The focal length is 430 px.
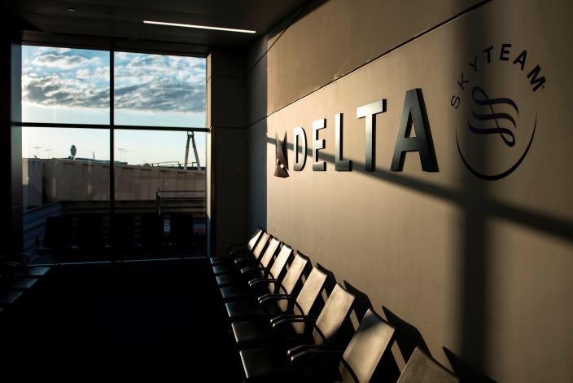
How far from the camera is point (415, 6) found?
8.65 feet

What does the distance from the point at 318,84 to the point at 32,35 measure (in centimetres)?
530

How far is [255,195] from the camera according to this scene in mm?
7098

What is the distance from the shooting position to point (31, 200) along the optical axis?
7.29 m

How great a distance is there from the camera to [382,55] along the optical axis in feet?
9.82

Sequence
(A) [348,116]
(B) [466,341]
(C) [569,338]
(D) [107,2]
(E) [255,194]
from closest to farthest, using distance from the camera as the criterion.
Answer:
(C) [569,338], (B) [466,341], (A) [348,116], (D) [107,2], (E) [255,194]

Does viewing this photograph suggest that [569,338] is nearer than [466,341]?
Yes

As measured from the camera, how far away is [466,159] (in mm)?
2193

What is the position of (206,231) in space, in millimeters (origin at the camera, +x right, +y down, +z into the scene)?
(-1524, 766, 8242)

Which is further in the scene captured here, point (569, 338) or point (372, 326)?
point (372, 326)

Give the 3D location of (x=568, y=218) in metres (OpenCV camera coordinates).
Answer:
(1.07, 0.10, 1.65)

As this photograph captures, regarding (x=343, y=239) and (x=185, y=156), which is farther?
(x=185, y=156)

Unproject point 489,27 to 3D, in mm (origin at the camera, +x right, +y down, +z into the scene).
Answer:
(957, -773, 2043)

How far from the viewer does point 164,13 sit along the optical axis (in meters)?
5.79

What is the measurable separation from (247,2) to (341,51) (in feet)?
6.96

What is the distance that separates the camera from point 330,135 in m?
3.94

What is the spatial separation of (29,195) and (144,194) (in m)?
1.83

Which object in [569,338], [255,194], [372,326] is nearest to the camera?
[569,338]

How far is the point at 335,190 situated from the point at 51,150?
18.7 ft

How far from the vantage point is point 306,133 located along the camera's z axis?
4574mm

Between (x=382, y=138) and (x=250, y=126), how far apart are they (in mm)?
4679

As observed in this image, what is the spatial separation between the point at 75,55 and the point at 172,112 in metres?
1.83

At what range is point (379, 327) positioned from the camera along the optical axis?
252 centimetres
